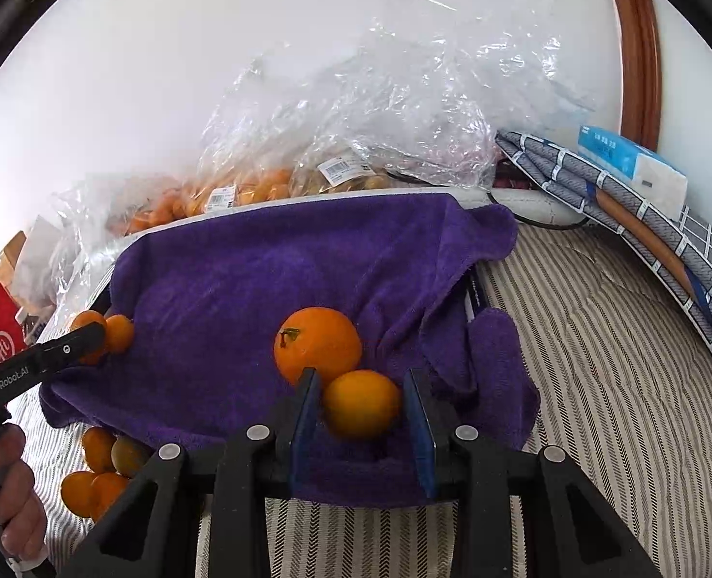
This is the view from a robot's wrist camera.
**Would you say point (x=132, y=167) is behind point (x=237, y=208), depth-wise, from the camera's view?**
Yes.

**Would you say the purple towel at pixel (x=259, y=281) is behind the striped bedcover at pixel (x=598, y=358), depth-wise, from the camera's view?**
Yes.

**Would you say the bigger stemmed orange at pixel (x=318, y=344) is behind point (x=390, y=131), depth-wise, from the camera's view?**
No.

